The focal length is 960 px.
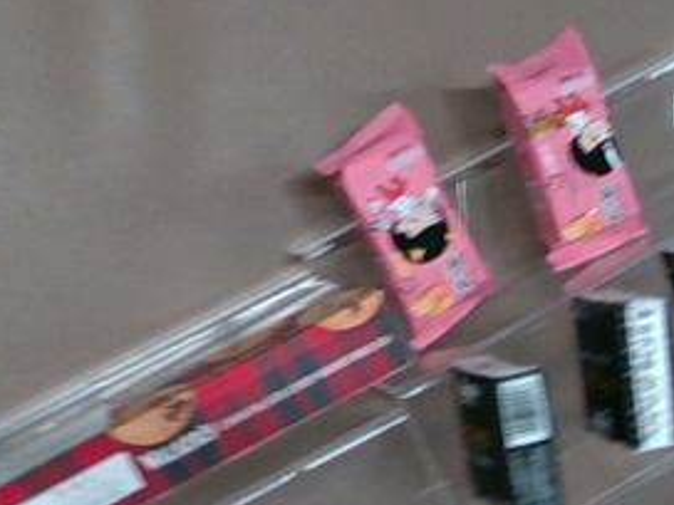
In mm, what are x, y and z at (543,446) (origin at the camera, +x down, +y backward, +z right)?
(92, -457, 96)

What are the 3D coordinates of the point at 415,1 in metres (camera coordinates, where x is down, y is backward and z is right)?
(-0.150, -0.602, 0.045)

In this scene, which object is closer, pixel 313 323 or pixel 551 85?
pixel 313 323

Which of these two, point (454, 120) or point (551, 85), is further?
point (454, 120)

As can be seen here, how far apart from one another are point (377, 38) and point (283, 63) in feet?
0.197

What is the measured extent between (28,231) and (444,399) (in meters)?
0.270

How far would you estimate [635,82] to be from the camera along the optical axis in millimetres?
638

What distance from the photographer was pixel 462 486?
23.53 inches

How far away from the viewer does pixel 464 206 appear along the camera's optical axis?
0.604 meters

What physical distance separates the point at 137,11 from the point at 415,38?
16.7 centimetres

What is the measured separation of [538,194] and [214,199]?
18.4 cm

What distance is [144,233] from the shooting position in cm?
55.3

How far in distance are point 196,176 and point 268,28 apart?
0.321 ft

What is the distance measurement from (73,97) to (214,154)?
88 millimetres

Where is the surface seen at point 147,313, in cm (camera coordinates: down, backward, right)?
(3.6, -55.2, -11.1)

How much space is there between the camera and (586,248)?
0.560 m

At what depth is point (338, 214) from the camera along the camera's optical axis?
584mm

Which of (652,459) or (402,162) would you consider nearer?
(402,162)

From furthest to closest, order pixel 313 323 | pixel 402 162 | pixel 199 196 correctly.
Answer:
pixel 199 196, pixel 402 162, pixel 313 323

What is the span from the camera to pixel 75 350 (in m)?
0.540

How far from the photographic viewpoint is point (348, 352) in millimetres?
465

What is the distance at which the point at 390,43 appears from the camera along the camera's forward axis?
59.7 cm

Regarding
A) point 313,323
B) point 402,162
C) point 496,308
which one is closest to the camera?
point 313,323
